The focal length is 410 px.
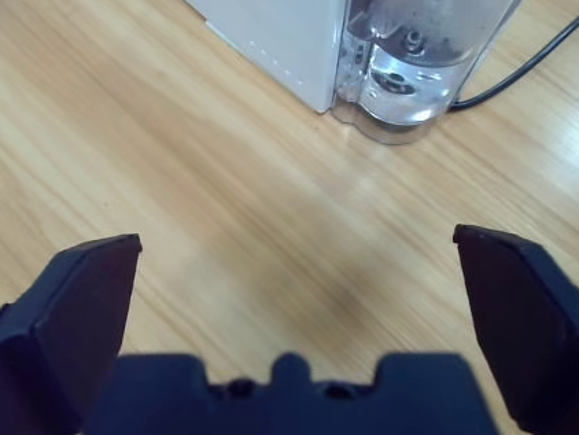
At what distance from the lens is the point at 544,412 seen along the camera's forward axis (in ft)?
0.26

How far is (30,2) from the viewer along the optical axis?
13.79 inches

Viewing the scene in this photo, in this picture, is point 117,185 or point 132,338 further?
point 117,185

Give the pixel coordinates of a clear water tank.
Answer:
(442, 7)

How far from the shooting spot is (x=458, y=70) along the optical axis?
0.785ft

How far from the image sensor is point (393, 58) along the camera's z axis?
0.24 metres

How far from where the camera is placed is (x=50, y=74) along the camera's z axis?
324 millimetres

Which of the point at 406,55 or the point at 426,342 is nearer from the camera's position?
the point at 406,55

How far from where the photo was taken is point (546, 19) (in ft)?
1.12

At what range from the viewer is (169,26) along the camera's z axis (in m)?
0.34

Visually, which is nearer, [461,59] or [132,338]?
[461,59]

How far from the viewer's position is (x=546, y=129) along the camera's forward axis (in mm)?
306

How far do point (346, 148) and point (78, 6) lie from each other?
250 mm

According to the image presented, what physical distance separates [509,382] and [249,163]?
0.23 metres

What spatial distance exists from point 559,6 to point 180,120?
0.32 m

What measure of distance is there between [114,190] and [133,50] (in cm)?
11.9

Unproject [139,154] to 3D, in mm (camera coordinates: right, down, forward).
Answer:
(-108, -45, 299)

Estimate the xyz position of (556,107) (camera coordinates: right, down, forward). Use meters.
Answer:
(0.199, -0.081, 0.313)
